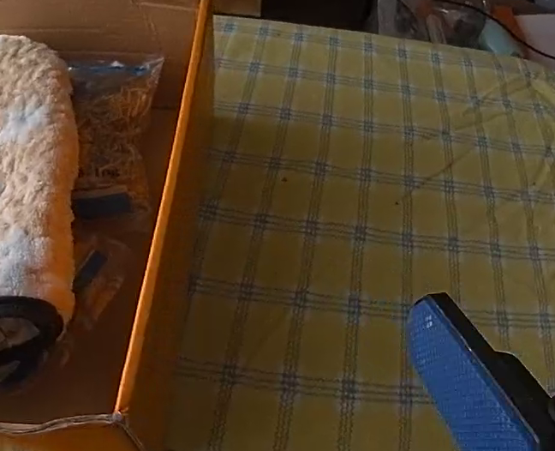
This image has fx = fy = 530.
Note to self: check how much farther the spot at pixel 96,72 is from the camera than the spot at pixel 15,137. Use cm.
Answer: With the spot at pixel 15,137 set to zero depth, the spot at pixel 96,72 sits at 7.7 centimeters.
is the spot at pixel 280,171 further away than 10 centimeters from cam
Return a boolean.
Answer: True
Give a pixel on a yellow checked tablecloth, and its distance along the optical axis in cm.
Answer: 376,213, 31.5 centimeters
